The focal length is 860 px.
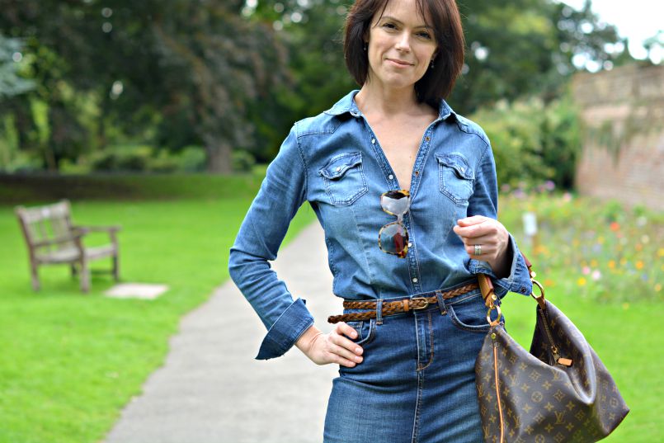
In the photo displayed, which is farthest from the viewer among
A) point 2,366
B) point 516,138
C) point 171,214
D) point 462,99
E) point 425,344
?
point 462,99

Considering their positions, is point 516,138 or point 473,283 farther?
point 516,138

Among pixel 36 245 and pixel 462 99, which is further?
pixel 462 99

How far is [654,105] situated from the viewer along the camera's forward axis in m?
14.8

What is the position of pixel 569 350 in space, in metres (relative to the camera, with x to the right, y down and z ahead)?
(0.59, 0.32, 2.12)

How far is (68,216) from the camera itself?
10.9 metres

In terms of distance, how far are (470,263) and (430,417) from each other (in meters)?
0.40

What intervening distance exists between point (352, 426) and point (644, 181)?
14.0 metres

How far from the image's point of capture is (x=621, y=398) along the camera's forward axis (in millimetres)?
2102

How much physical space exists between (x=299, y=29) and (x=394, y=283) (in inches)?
1485

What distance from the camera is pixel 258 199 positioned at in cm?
226

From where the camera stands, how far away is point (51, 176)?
103 ft

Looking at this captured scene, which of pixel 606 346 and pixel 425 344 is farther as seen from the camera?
pixel 606 346

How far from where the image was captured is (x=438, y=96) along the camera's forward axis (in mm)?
2340

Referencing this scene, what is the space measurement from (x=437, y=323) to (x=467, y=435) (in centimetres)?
29

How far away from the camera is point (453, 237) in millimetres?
2203

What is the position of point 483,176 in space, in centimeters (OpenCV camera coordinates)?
(41, -12, 234)

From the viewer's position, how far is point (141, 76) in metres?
25.0

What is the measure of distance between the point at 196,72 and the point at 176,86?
39.6 inches

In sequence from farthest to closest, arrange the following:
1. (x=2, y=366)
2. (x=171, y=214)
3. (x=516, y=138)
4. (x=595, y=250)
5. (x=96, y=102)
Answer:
(x=96, y=102) > (x=171, y=214) > (x=516, y=138) > (x=595, y=250) > (x=2, y=366)

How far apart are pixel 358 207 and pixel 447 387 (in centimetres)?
51

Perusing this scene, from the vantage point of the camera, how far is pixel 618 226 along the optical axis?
33.4 ft

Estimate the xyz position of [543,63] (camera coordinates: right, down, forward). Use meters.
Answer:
(10.58, -7.89, 43.00)
